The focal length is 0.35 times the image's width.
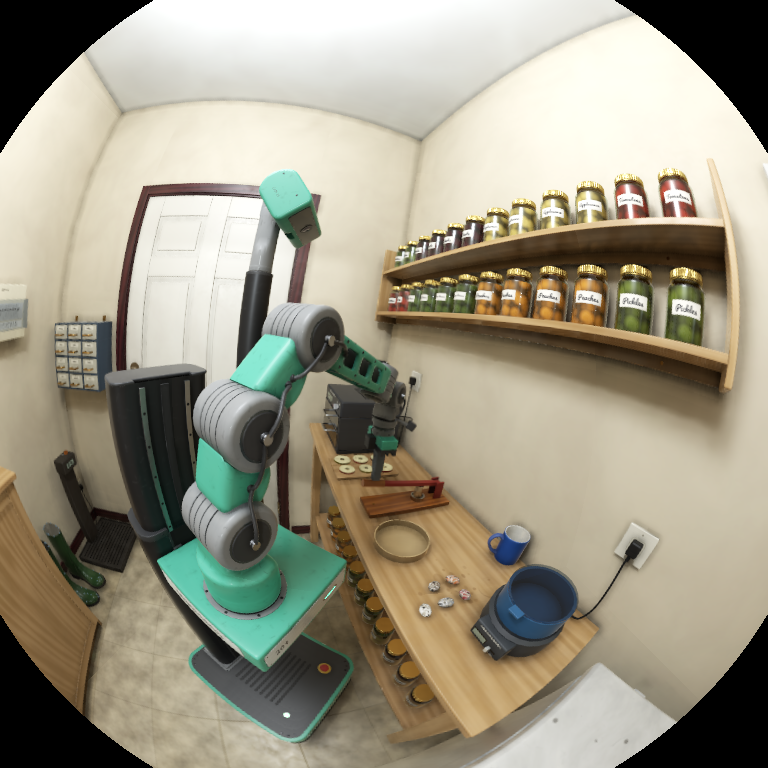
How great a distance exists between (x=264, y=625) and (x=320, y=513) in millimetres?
1350

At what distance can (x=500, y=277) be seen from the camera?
69.3 centimetres

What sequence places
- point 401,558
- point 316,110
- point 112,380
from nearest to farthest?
point 112,380
point 401,558
point 316,110

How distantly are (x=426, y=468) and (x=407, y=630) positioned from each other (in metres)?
0.754

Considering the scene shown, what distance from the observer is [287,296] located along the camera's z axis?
4.125 ft

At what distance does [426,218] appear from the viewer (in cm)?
120.6

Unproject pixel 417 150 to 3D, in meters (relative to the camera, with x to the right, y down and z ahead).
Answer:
(0.215, -1.499, 1.267)

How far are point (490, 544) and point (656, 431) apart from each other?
0.512 m

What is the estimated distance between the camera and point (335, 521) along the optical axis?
1323 millimetres

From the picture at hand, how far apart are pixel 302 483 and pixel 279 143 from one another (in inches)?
79.26

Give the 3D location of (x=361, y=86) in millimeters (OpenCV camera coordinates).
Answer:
(-117, -1549, 780)

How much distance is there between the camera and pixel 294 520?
1580 mm

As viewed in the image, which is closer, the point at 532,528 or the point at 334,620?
the point at 532,528

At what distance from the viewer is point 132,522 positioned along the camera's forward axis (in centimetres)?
31.8

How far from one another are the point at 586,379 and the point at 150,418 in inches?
34.71

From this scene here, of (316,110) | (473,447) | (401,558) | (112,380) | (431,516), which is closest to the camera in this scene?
(112,380)

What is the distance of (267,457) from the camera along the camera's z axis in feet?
1.012

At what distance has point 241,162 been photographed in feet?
3.099

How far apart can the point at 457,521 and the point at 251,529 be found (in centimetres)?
69.1

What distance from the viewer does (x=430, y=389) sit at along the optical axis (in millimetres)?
1131

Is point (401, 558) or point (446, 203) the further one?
point (446, 203)

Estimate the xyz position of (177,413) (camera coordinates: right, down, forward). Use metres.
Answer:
(-0.365, 0.052, 0.378)
